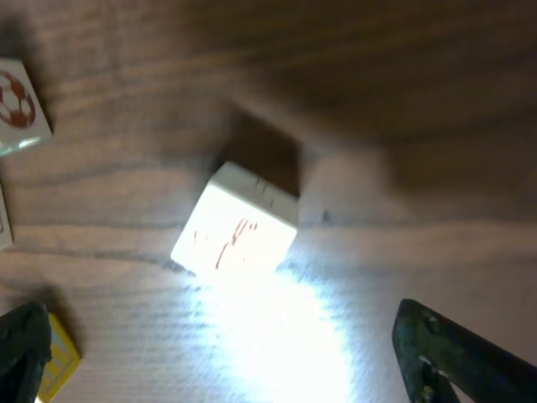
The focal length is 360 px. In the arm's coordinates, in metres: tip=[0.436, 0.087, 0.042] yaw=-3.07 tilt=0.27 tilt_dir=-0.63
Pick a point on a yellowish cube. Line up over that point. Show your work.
Yellowish cube: pixel (60, 367)
Spot straight below the gripper: (230, 291)
Gap right in the image: about -0.082 m
Gap up in the image: about -0.060 m
Image right, in the arm's axes = (cos(yaw), sin(yaw)) = (cos(-3.07), sin(-3.07)) = (-0.997, -0.072)
Image up, in the arm's axes = (-sin(yaw), cos(yaw)) = (0.072, -0.997)
Move = gap right * image right + gap up * image up = -0.082 * (-0.997, -0.072) + (-0.060) * (0.072, -0.997) = (0.077, 0.066) m
New position = tip + move = (0.436, 0.087) + (0.077, 0.066) = (0.513, 0.153) m
Length of the move = sqrt(0.077^2 + 0.066^2) = 0.101 m
Lined up before the move (within 0.02 m)? 0.101 >= 0.02, so no
